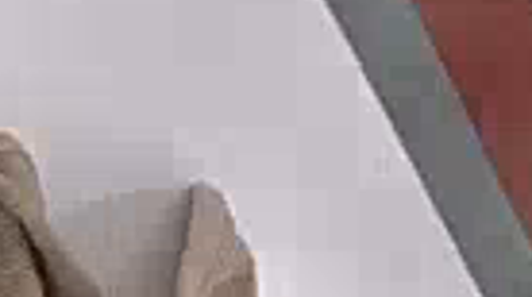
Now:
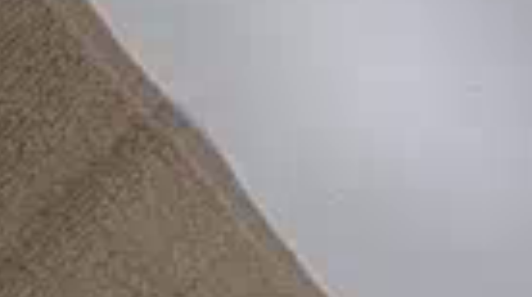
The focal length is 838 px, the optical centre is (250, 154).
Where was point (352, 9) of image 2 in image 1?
out of view
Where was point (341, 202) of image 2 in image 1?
out of view
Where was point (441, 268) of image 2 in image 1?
out of view
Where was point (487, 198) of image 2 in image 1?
out of view
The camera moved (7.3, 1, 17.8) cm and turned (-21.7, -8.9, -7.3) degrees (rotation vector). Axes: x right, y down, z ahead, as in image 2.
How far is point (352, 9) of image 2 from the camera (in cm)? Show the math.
Match in image 1: out of view, so can't triangulate
Depth ≈ 29.3 cm
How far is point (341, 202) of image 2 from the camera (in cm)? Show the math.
Match in image 1: out of view, so can't triangulate
Depth ≈ 30.5 cm
